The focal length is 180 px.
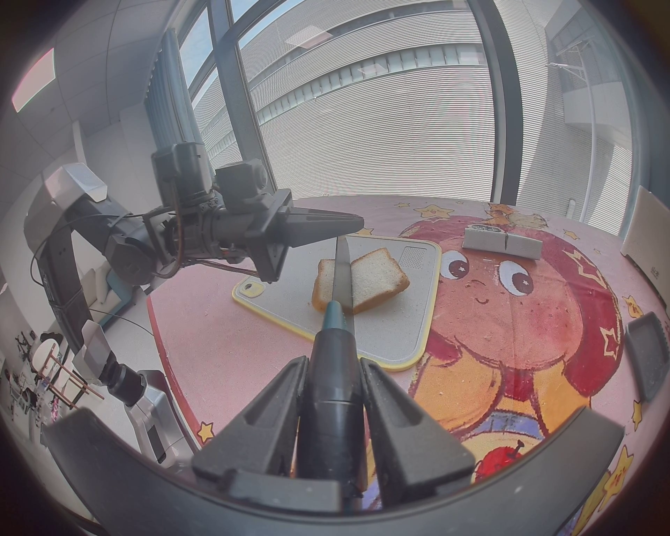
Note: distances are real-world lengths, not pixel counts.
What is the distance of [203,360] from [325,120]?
112.5 centimetres

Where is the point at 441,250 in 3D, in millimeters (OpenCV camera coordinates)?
(153, -25, 235)

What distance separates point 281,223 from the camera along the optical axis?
0.156 meters

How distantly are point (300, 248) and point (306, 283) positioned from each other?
0.333ft

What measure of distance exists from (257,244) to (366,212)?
326 mm

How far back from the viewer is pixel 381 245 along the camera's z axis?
0.268 metres

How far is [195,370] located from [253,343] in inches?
3.03

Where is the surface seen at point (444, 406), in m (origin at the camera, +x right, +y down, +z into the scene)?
(0.076, 0.096, 0.095)

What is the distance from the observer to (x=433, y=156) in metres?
0.672

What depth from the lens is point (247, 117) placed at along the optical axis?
972mm

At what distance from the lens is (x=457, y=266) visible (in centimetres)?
20.3

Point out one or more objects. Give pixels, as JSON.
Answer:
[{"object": "dark plate", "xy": [646, 351]}, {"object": "small white knife block", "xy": [503, 239]}]

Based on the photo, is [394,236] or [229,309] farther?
[394,236]

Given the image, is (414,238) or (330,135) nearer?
(414,238)

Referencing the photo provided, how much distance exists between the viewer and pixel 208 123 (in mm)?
1245

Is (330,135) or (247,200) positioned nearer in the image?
(247,200)

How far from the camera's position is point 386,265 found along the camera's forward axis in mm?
201

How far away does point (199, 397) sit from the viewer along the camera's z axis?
12.6cm
